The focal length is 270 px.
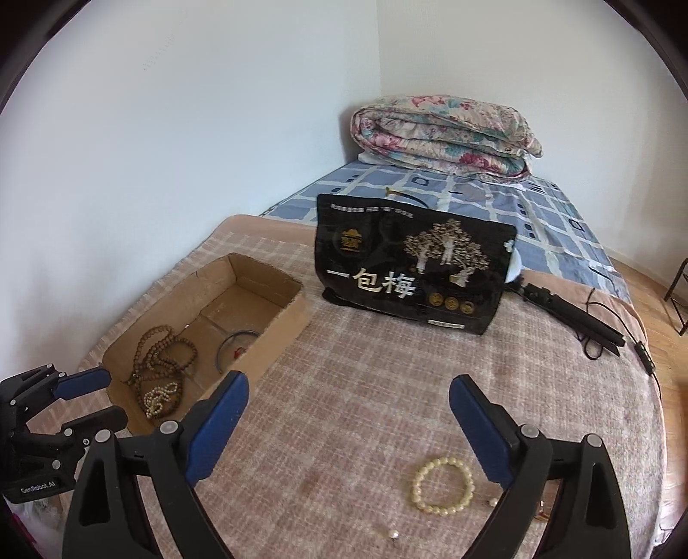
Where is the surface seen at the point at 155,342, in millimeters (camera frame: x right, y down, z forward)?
(-266, 61, 296)

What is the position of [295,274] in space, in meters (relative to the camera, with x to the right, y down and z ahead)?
(-0.084, -0.040, 0.426)

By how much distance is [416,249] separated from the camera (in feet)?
0.95

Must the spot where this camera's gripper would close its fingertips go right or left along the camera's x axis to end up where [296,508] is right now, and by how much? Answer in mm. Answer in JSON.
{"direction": "left", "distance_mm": 46}

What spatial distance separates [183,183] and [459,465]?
639mm

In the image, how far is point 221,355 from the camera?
11.91 inches

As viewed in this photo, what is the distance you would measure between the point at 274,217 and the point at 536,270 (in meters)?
0.62

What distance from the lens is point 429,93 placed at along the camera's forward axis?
3.350ft

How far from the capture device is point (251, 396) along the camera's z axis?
26.7 cm

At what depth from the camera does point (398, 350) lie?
1.002 ft

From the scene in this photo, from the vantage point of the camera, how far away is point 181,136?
380 mm

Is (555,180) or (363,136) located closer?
(363,136)

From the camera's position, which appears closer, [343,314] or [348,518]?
[348,518]

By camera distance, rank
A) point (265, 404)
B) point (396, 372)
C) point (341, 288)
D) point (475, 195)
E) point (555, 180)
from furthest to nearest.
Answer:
point (555, 180)
point (475, 195)
point (341, 288)
point (396, 372)
point (265, 404)

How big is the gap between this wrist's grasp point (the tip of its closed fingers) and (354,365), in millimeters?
169

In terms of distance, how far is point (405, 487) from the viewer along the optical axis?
0.19m

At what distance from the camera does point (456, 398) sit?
10.1 centimetres

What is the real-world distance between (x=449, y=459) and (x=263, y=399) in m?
0.20

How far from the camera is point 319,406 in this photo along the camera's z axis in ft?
0.84

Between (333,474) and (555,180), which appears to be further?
(555,180)

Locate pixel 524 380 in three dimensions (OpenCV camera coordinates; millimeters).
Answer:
(213, 98, 254)

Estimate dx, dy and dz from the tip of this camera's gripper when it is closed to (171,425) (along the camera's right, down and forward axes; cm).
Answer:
(-5.9, 0.6, -6.3)

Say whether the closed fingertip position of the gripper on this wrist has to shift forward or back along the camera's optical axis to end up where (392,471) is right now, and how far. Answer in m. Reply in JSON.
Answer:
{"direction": "forward", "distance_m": 0.072}

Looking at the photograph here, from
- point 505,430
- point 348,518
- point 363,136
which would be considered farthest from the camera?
point 363,136

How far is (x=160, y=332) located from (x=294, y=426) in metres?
0.23

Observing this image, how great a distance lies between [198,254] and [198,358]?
0.921ft

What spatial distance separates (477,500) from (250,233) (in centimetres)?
59.1
